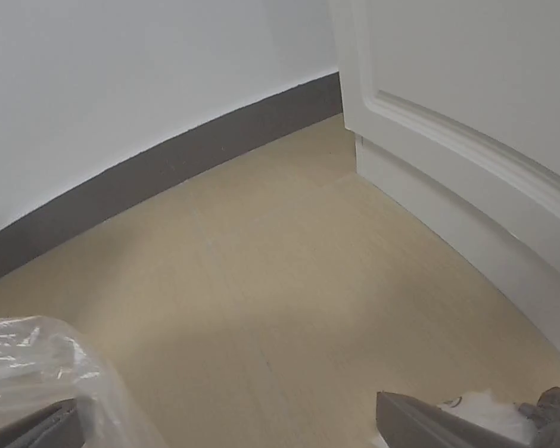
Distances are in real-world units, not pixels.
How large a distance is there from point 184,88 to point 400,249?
408 millimetres

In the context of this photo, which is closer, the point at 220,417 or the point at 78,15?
the point at 220,417

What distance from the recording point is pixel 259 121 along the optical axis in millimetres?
567

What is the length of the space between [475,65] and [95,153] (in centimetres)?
52.7

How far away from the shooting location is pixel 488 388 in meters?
0.24

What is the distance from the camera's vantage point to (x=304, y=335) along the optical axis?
0.32 metres

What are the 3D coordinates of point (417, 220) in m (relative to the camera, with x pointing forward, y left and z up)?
(0.413, -0.189, 0.007)

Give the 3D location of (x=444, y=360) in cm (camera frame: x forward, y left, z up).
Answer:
(27.5, -16.7, -13.1)

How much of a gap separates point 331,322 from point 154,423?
0.22m

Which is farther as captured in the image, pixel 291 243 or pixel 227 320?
pixel 291 243

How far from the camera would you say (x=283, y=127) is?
0.60 metres

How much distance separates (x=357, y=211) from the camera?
443 millimetres

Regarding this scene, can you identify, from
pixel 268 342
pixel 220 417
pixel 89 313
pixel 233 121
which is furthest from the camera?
pixel 233 121

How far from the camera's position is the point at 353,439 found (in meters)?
0.24

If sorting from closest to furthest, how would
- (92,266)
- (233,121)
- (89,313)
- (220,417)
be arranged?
(220,417)
(89,313)
(92,266)
(233,121)

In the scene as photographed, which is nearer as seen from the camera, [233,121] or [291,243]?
[291,243]

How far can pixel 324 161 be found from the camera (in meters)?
0.54

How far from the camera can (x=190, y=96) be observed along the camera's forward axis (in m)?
0.48

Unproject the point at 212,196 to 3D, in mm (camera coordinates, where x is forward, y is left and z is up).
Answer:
(522, 114, 47)

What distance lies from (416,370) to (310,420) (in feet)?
0.37

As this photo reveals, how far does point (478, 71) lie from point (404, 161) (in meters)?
0.16

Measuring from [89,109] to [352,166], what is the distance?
1.444 feet

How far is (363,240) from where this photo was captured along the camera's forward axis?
403 millimetres
